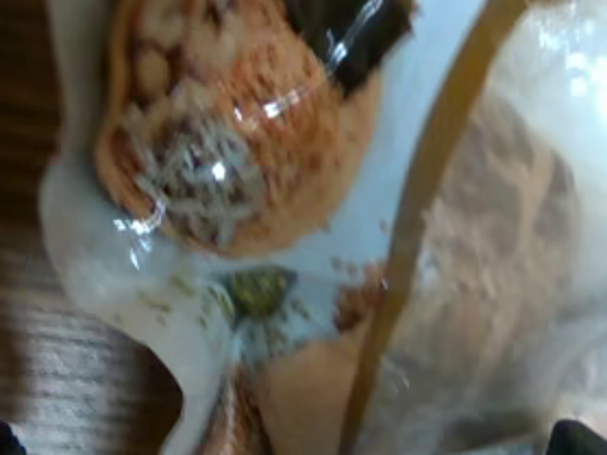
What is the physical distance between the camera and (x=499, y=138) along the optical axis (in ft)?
0.29

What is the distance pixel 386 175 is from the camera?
0.273 feet

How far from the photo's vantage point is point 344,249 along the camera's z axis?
8.3 cm

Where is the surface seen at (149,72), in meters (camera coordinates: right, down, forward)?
(-0.016, -0.016, 0.071)

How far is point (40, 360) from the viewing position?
0.10 m

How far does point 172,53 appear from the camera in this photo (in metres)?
0.07

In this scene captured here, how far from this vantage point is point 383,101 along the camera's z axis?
8.0cm

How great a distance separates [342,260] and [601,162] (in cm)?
3.9

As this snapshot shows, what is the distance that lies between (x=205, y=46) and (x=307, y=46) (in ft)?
0.04

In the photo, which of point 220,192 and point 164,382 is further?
point 164,382

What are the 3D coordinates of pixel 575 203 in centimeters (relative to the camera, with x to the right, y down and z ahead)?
(3.6, -0.3, 9.5)

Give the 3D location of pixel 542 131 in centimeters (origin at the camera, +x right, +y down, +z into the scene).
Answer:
(3.0, -1.2, 9.1)

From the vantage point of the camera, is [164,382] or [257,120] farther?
[164,382]

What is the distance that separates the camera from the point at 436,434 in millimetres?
92

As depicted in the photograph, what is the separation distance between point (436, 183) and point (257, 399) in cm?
3.4

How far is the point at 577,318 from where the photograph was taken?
100mm

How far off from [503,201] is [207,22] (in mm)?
45

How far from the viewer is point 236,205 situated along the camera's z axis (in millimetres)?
75

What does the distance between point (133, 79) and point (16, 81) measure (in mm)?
25

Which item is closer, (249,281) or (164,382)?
(249,281)
